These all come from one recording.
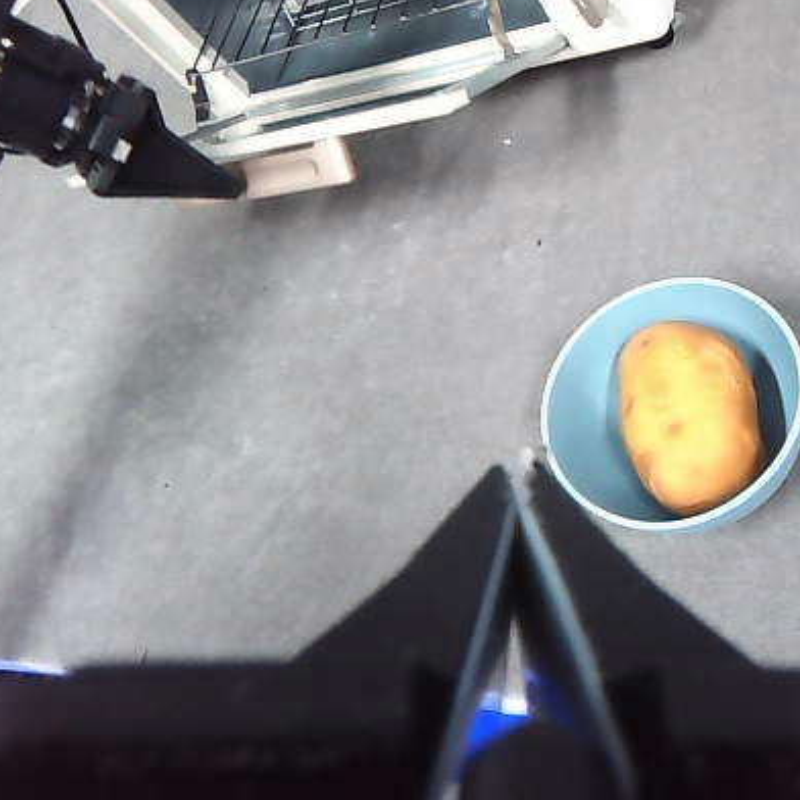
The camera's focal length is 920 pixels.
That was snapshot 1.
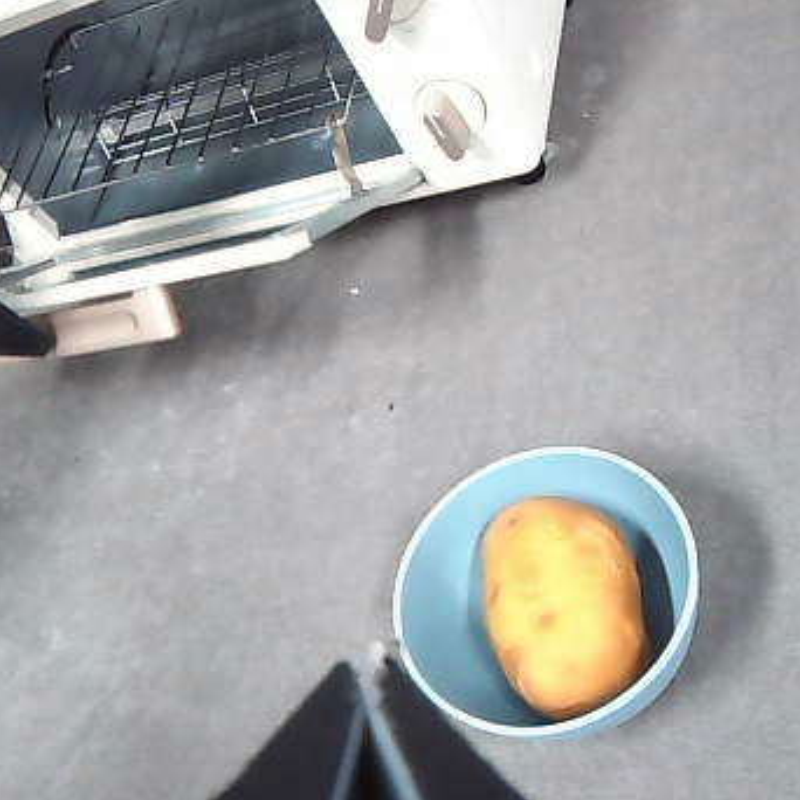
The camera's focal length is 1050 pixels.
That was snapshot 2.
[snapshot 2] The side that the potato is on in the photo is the right.
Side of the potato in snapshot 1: right.
